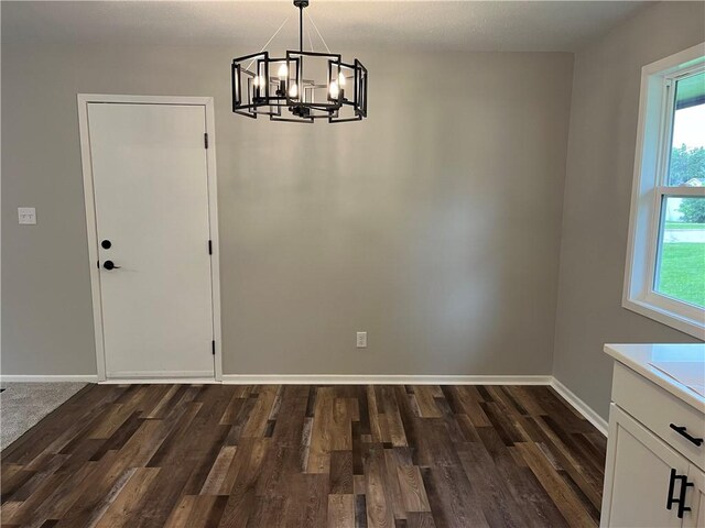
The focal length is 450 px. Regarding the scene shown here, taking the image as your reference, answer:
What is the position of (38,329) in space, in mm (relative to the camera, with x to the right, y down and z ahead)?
(-2405, 501, 3432)

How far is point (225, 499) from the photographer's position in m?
2.17

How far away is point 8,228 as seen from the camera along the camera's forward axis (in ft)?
10.8

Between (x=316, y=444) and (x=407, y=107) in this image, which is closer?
(x=316, y=444)

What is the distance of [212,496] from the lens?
7.18 ft

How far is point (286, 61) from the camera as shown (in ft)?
5.15

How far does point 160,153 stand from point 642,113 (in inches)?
121

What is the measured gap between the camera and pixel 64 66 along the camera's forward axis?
10.3 feet

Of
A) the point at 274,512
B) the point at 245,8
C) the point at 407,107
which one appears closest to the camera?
the point at 274,512

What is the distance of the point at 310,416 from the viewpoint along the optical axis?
2998mm

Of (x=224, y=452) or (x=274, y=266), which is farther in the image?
(x=274, y=266)

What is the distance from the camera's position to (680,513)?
1.26 meters

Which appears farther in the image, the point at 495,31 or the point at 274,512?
the point at 495,31

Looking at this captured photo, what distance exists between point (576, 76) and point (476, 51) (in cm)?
73

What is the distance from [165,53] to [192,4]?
822 mm

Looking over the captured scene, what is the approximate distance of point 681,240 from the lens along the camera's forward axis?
2.31 m

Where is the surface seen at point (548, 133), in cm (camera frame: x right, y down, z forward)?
(142, -95, 327)

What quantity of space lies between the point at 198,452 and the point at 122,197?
190 centimetres

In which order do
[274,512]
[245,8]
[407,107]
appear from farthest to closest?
[407,107], [245,8], [274,512]

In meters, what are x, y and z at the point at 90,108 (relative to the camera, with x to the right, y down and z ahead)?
(-1.86, -1.11, 3.19)

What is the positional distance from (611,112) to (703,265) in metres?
1.09

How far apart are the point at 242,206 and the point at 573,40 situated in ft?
8.25

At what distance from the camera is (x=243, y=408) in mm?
3098
